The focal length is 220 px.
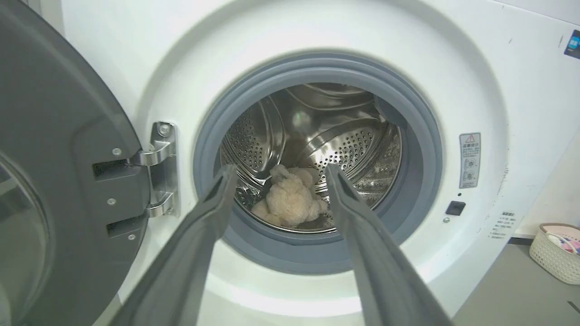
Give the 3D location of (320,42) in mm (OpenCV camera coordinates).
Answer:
(37, -122, 231)

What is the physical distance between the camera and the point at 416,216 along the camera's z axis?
31.4 centimetres

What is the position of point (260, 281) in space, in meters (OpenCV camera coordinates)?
(-0.042, 0.213, 0.376)

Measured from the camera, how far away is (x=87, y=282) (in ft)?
0.793

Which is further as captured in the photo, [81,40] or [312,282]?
[312,282]

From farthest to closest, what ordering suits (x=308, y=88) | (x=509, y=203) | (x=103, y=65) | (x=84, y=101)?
(x=308, y=88)
(x=509, y=203)
(x=103, y=65)
(x=84, y=101)

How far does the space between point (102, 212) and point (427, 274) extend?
45.4 cm

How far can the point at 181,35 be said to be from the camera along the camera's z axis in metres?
0.216

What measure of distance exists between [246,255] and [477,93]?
381 millimetres

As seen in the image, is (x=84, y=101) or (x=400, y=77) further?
(x=400, y=77)

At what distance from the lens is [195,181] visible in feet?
0.993

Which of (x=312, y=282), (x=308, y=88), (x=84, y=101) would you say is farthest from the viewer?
(x=308, y=88)

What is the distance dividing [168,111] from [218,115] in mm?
60

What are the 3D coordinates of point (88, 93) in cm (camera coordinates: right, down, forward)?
(-17.0, -5.5, 18.6)

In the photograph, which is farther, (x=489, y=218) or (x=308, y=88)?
(x=308, y=88)

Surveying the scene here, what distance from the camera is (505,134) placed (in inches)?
9.80

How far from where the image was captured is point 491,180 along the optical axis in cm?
28.1

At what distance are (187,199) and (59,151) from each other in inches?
6.17

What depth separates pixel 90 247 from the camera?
0.232 meters

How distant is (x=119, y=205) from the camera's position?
0.237 metres

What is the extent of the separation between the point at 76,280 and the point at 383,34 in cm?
42.4

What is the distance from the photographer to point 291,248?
1.293ft

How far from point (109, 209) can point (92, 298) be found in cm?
12.3
